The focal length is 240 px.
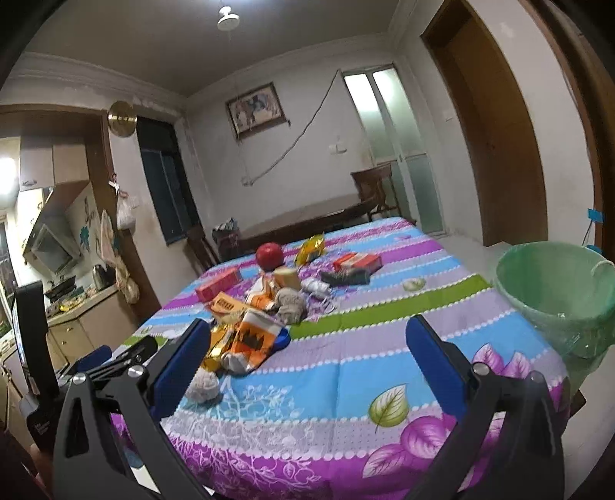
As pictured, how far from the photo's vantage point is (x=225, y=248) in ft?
7.883

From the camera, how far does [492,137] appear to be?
4.401 feet

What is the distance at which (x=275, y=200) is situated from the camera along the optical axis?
252.3 cm

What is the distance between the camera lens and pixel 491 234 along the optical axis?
1.689 metres

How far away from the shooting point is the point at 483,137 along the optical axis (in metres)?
1.442

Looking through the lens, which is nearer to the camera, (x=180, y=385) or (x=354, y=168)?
(x=180, y=385)

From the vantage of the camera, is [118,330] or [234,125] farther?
[234,125]

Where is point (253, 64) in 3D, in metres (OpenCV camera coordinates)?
(-0.639, -2.202, 1.997)

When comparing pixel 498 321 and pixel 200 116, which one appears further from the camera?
pixel 200 116

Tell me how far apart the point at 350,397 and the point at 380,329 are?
102 mm

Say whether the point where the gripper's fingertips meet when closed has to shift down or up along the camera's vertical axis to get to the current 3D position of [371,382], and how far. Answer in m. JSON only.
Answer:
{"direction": "down", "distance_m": 0.079}

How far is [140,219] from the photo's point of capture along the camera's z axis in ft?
4.959

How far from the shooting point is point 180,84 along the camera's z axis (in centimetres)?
180.2

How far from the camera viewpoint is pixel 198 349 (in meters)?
0.092

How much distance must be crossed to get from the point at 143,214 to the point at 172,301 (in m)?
1.370

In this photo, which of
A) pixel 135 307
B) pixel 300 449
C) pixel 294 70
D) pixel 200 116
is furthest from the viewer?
pixel 200 116

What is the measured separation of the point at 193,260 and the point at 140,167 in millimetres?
1035

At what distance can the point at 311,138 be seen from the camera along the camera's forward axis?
2.276 m

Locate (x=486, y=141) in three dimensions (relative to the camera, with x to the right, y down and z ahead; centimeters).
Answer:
(154.9, -100.8, 144.5)

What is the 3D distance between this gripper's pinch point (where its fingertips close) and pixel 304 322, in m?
0.213

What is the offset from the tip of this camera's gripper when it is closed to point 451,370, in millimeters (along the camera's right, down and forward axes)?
(49, 4, -63)

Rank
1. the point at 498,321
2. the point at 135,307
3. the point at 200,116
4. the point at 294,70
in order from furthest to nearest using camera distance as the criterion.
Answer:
1. the point at 200,116
2. the point at 294,70
3. the point at 135,307
4. the point at 498,321

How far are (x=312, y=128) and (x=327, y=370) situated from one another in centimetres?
249.5

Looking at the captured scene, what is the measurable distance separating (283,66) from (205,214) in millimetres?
1975

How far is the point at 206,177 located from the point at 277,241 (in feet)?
5.744

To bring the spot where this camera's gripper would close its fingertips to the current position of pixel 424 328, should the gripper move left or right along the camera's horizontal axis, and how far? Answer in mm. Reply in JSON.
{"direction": "right", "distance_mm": 50}

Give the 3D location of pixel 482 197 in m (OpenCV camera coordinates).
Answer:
(1.511, -0.519, 1.617)
